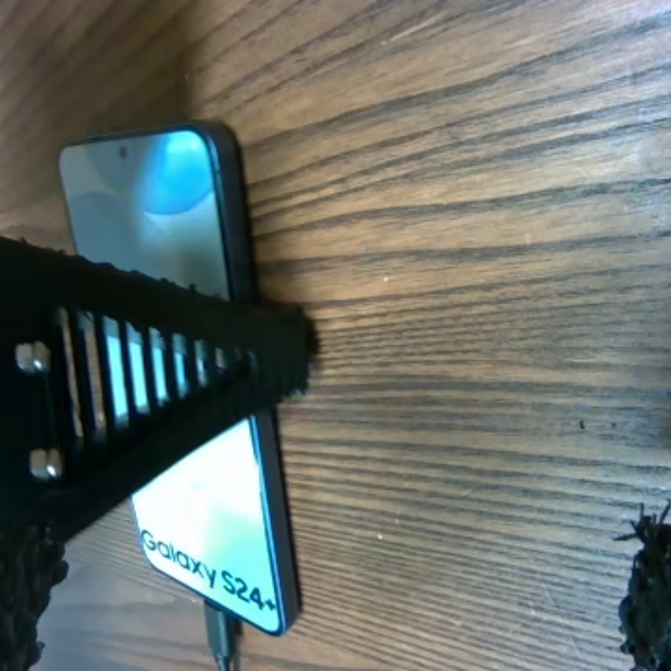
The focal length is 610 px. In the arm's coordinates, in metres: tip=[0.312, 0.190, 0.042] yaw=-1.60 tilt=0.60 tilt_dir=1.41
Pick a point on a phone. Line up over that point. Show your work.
Phone: pixel (151, 183)
Going straight down, the gripper lands at: (479, 421)
Error right in the picture ≈ -0.093 m
Error up in the picture ≈ 0.046 m
Picture right, in the arm's axes = (cos(yaw), sin(yaw)) = (cos(-1.60), sin(-1.60)) = (-0.029, -1.000)
Picture up, in the arm's axes = (-sin(yaw), cos(yaw)) = (1.000, -0.029)
Move = error right · picture right + error up · picture up = -0.093 · (-0.029, -1.000) + 0.046 · (1.000, -0.029) = (0.049, 0.092) m
New position = tip + move = (0.312, 0.190) + (0.049, 0.092) = (0.361, 0.282) m
Distance to move = √(0.049² + 0.092²) = 0.104 m
Lined up before the move (within 0.02 m)? 0.104 ≥ 0.02, so no
